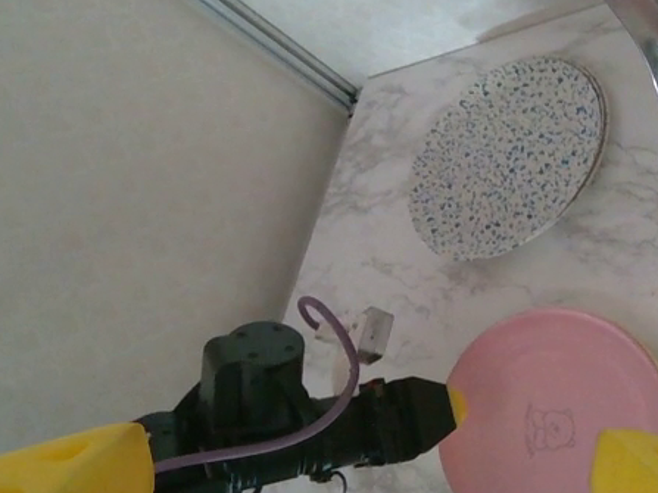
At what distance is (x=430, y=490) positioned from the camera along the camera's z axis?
0.56 m

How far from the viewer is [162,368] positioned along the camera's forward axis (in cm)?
84.4

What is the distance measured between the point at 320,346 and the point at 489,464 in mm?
327

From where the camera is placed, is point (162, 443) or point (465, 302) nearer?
point (162, 443)

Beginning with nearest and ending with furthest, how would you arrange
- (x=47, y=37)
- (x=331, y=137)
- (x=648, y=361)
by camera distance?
(x=648, y=361)
(x=47, y=37)
(x=331, y=137)

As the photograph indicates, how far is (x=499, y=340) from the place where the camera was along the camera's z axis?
1.764 ft

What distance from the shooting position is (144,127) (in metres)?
0.83

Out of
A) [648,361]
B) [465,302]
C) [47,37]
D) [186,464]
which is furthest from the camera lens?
[47,37]

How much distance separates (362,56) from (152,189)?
383 millimetres

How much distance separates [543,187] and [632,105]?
0.386 feet

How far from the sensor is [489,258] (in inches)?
23.23

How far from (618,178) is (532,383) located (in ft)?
0.69

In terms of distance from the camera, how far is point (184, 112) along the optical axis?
2.851ft

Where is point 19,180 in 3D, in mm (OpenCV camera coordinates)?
(-380, -82, 735)

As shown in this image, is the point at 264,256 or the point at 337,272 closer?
the point at 337,272

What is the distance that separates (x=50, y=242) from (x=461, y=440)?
55.7 centimetres

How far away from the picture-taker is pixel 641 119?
21.26 inches

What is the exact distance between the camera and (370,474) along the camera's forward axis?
2.071ft

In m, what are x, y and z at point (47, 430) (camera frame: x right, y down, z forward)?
(-0.353, 0.231, 0.755)

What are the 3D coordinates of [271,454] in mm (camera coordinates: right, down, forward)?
(-41, 149, 424)

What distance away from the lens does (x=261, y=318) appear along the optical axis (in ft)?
3.09

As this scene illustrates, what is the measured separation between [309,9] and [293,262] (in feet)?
1.31

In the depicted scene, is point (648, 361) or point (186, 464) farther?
point (648, 361)
